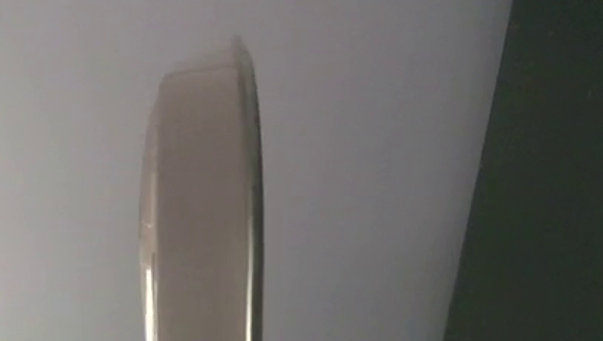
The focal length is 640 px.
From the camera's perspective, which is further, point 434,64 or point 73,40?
point 434,64

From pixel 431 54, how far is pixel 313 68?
156mm

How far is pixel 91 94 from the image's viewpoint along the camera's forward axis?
0.720m

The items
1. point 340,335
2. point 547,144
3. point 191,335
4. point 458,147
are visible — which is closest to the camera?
point 191,335

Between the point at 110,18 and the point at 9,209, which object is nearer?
the point at 9,209

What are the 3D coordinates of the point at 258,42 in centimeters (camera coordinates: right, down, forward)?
(-5.4, -15.6, 78.1)

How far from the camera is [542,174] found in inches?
25.58

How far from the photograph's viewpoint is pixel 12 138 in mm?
691

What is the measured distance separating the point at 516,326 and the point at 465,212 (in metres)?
0.226

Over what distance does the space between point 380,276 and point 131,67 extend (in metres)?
0.387

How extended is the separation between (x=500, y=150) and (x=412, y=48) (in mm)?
182

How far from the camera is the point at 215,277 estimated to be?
10.6cm

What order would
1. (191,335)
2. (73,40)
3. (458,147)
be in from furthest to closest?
1. (458,147)
2. (73,40)
3. (191,335)

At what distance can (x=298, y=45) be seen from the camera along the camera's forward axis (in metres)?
0.794

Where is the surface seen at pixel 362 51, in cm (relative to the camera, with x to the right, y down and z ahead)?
(7.2, -14.9, 81.6)

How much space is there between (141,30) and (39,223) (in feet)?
0.840

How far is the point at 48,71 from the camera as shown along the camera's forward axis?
70.9 centimetres

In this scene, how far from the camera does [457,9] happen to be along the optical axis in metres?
0.855

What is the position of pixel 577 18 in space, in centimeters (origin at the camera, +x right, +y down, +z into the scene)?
(26.4, -14.8, 66.8)

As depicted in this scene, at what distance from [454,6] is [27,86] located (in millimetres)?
541

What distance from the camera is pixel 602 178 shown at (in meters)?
0.574

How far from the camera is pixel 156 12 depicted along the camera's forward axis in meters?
0.749
